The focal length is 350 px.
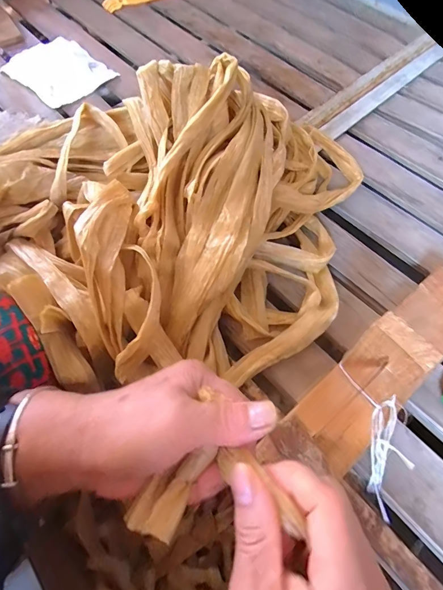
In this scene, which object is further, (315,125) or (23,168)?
(315,125)

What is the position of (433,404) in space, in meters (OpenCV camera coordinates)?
(0.195, 0.097, 0.337)

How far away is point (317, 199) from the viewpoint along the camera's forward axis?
0.400 meters

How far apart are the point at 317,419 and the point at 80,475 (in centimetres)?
18.9

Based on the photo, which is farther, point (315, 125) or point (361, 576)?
point (315, 125)

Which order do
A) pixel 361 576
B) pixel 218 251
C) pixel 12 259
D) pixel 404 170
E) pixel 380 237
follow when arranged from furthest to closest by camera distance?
pixel 404 170 > pixel 380 237 > pixel 12 259 > pixel 218 251 > pixel 361 576

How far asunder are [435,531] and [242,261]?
264mm

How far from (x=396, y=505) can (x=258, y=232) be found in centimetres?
25.8

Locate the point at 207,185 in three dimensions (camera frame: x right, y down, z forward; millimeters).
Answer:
(-15, -114, 340)

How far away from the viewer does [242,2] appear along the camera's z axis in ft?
2.011

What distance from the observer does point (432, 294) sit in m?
0.358

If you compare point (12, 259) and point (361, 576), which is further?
point (12, 259)

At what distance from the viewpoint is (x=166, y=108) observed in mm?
372

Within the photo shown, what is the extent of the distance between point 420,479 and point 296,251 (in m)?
0.224

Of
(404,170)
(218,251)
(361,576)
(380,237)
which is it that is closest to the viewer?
(361,576)

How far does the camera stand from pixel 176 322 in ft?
1.113

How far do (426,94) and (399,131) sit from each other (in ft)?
0.394

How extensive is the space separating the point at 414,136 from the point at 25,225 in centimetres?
54.7

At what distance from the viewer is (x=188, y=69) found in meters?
0.366

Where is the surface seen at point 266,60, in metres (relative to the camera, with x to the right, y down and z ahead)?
(0.080, -0.422, 0.561)

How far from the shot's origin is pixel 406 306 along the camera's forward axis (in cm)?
35.1

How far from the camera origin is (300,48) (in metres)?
0.572

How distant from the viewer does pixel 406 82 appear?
0.550 metres
